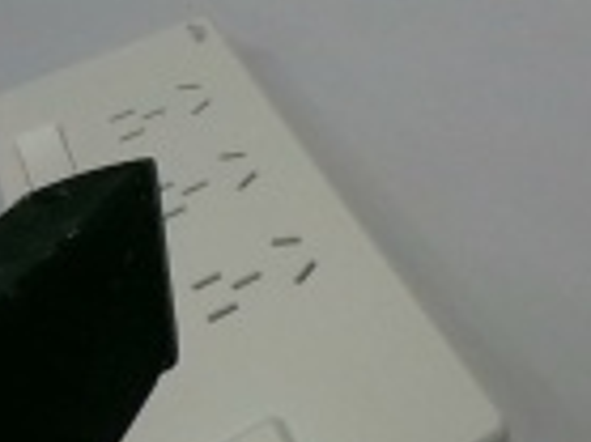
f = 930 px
Prompt: In this picture, how far from the camera is the strip near 240,261? [cm]
Response: 26.2cm

Prompt: dist the point at 355,333 to the strip near 240,261? [cm]
Response: 4.3cm

Prompt: I'm checking: the point at 478,65 further than 58cm from the camera? Return a boolean.
Response: false

Prompt: Any idea how far the point at 457,371 is from the point at 180,31? [cm]
Response: 18.9cm

Prompt: Tell me how far into the scene the point at 355,333 sits, measured from the camera. [cm]
Response: 23.5cm

Prompt: How far away does the point at 231,235 sit from the point where this was shot? [cm]
Response: 27.0cm

Prompt: how far past the point at 299,333 is the point at 180,31, depth-wise
[cm]
Response: 11.4cm

